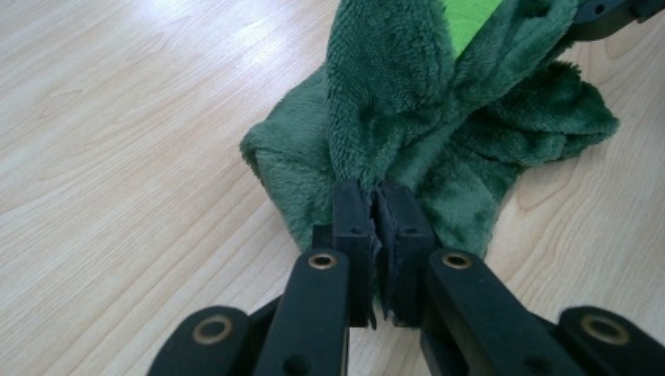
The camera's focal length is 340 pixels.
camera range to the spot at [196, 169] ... 19.6 centimeters
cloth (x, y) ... [438, 118]
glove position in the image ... no glove in this image
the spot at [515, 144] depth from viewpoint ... 16.2 centimeters
